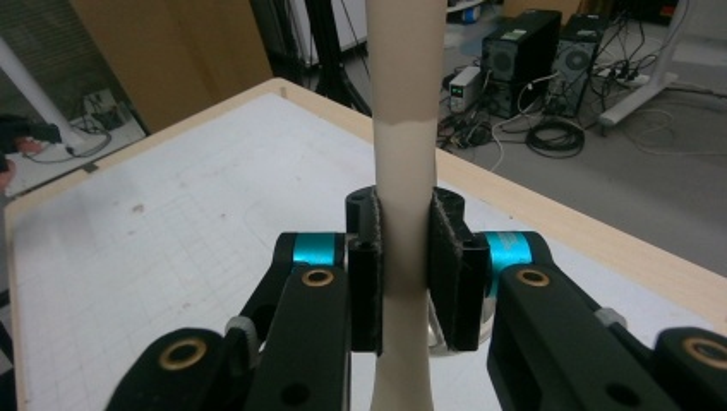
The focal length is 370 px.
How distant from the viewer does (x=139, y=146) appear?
2.409 feet

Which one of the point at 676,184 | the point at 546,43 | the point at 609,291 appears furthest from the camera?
the point at 546,43

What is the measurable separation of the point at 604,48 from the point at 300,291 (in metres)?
2.45

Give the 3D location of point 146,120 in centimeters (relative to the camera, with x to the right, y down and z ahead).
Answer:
(-115.0, -44.6, 196.6)

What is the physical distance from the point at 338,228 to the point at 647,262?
331 mm

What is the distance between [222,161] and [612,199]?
1272 millimetres

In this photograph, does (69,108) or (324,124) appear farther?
(69,108)

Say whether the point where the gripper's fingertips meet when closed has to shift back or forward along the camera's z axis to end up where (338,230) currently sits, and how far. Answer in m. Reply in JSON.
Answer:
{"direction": "forward", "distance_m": 0.354}

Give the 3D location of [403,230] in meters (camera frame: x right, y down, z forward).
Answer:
(0.010, 0.007, 0.095)

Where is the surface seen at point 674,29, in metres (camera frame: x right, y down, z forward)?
(1.203, -0.677, 1.433)

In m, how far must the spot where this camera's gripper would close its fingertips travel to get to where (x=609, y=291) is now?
0.33

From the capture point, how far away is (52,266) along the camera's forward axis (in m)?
0.51

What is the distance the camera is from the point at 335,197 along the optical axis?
0.52 metres

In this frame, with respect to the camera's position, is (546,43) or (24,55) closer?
(546,43)

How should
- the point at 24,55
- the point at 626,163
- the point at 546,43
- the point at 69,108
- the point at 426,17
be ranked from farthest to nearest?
the point at 69,108
the point at 24,55
the point at 546,43
the point at 626,163
the point at 426,17

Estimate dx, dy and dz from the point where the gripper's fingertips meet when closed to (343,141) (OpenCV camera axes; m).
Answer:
(-0.041, -0.112, 0.506)

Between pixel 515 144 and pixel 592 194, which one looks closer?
pixel 592 194

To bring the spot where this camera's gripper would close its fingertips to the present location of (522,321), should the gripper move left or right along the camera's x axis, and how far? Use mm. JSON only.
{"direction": "right", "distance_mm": 17}

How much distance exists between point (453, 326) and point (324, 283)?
3.0 cm

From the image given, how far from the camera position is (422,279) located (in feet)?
0.34

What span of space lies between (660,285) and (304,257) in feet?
1.32

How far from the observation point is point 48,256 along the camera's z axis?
52.6 cm

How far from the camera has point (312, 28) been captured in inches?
59.04

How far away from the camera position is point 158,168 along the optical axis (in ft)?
2.13

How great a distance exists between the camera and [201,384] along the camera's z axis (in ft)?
0.16

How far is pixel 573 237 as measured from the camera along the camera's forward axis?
16.03 inches

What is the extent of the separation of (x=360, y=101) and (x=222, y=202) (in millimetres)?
1239
